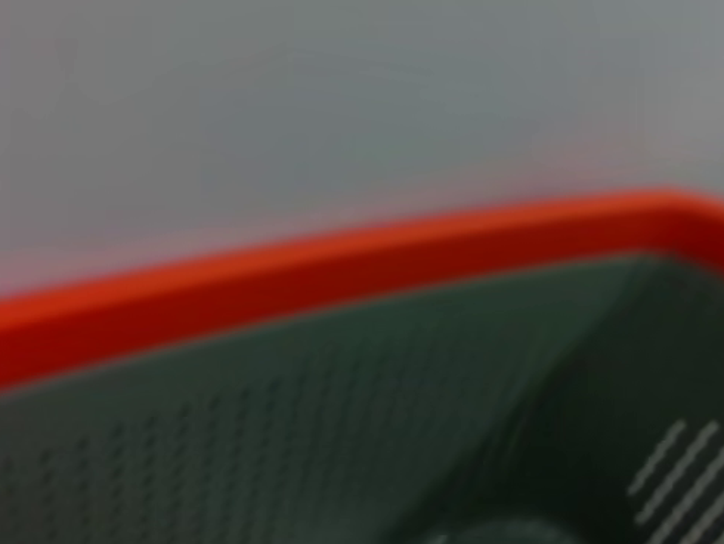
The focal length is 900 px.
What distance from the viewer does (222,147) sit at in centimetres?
21.5

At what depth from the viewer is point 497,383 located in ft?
1.11

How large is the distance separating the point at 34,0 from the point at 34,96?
0.02 m

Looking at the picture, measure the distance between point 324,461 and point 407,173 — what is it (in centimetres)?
11.8

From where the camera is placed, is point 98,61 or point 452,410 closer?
point 98,61

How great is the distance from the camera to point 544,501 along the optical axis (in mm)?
403

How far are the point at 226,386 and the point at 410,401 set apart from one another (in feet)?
0.27

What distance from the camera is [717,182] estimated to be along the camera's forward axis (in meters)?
0.37

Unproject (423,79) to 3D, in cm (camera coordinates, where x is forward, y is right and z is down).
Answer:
(23.6, 1.6, -5.0)

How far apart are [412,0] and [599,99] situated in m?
0.10

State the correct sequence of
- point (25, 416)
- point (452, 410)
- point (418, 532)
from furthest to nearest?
point (418, 532)
point (452, 410)
point (25, 416)

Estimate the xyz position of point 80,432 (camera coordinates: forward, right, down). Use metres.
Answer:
(0.249, -0.077, 0.044)

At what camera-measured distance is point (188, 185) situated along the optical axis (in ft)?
0.71

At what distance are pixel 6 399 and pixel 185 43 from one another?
10.2 cm

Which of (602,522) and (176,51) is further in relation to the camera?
(602,522)

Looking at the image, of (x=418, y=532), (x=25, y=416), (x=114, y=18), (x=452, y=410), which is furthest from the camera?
(x=418, y=532)

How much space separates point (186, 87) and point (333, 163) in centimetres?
5.2

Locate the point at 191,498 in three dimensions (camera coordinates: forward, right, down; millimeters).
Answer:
(299, -57, 76)

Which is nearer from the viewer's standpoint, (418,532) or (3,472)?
(3,472)

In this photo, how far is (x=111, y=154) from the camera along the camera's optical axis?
200mm

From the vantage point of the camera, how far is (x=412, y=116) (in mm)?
244

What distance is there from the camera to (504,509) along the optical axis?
0.41 m

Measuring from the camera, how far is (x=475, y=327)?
1.003 ft
